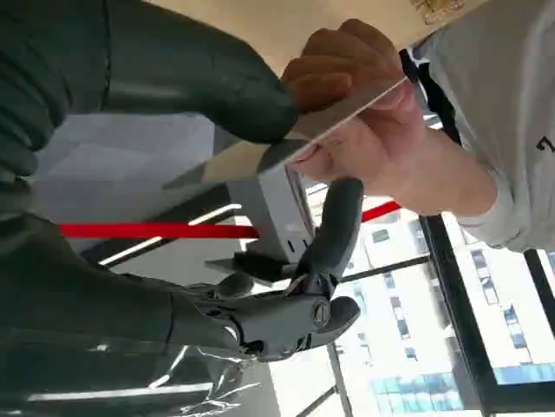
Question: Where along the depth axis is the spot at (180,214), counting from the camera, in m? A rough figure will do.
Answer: roughly 3.9 m

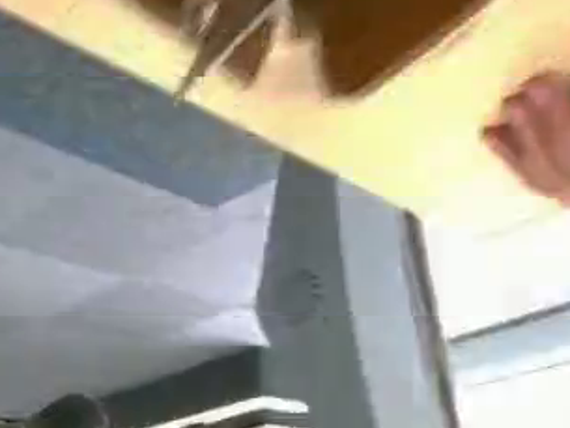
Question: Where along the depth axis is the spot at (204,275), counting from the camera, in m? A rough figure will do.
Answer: roughly 2.6 m

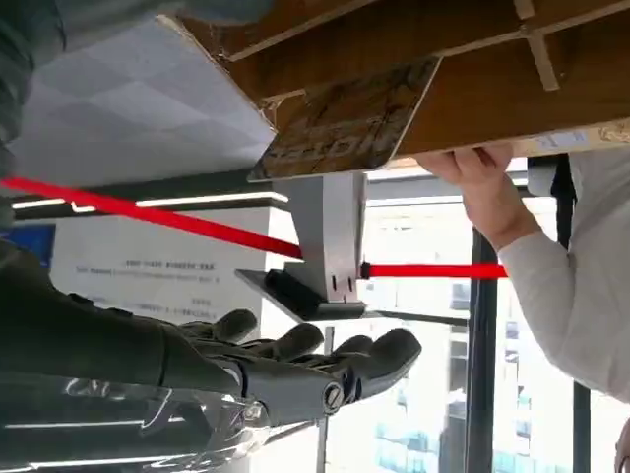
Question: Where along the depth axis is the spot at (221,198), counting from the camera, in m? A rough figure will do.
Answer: roughly 3.8 m

